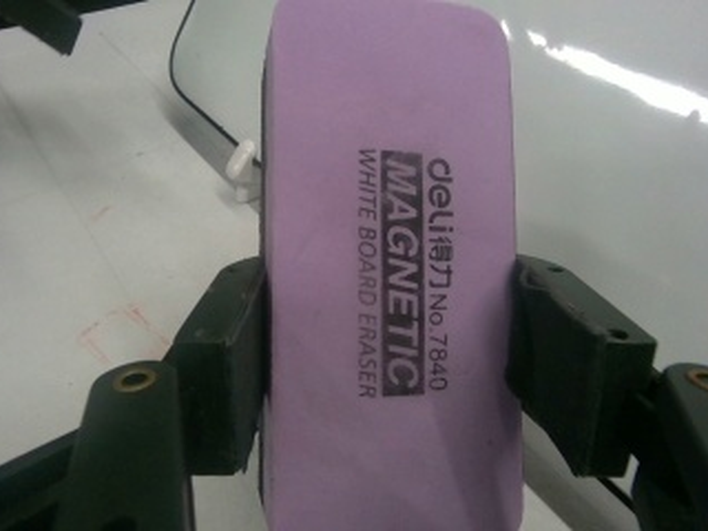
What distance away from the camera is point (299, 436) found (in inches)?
3.34

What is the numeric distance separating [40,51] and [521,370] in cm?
46.0

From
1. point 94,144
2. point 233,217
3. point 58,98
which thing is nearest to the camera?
point 233,217

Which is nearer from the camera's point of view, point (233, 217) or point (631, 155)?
point (631, 155)

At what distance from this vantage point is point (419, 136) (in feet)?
0.30

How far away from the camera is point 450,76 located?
93mm

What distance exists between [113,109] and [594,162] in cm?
31.7

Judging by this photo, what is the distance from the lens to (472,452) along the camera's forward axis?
90 millimetres

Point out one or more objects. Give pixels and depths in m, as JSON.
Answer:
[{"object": "eraser", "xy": [392, 255], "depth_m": 0.089}]

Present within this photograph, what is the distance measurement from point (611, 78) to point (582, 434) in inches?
5.23

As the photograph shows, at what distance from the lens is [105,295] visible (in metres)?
0.23

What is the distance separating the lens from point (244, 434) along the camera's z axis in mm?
76

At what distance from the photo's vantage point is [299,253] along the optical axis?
8.7 centimetres

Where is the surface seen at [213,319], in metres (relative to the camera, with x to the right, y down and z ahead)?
(-0.022, 0.008, 0.074)

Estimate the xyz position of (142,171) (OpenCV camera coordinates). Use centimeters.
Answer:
(-13.0, -5.8, 29.2)

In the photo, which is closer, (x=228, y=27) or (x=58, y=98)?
(x=228, y=27)

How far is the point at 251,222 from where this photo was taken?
265mm

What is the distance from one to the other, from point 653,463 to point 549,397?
1.8 centimetres
